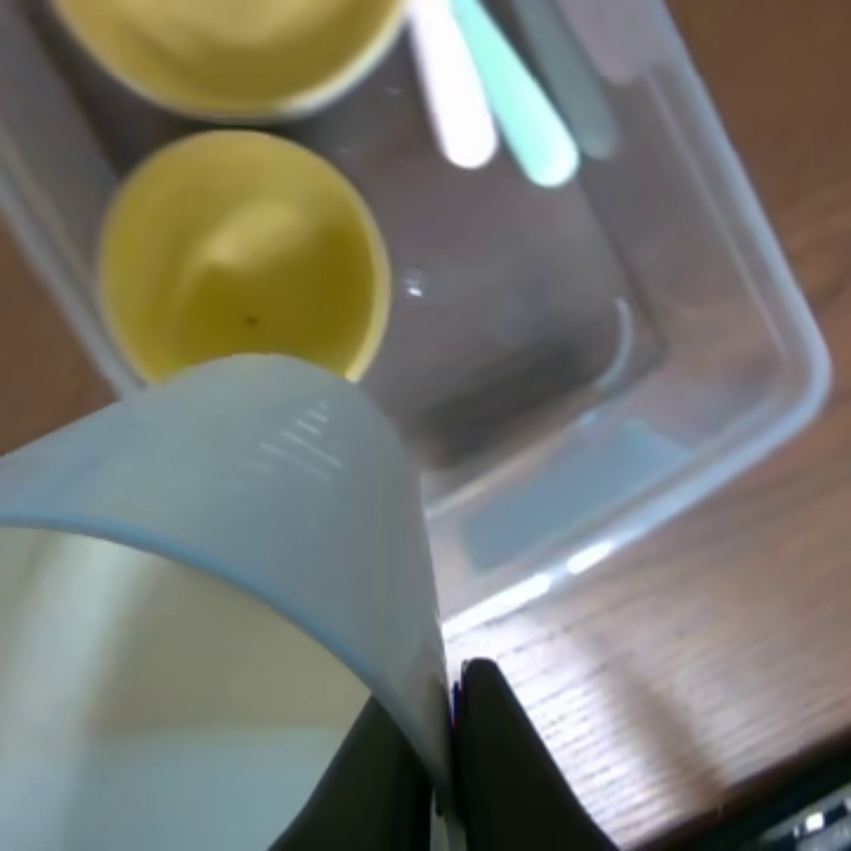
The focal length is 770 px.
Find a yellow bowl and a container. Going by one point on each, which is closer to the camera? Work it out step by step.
Yellow bowl: at (244, 261), depth ~ 27.8 cm
Container: at (601, 367), depth ~ 32.4 cm
Depths: 27.8 < 32.4
Closer: yellow bowl
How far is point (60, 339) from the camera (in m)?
0.309
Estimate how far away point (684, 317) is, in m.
0.323
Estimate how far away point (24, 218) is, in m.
0.211
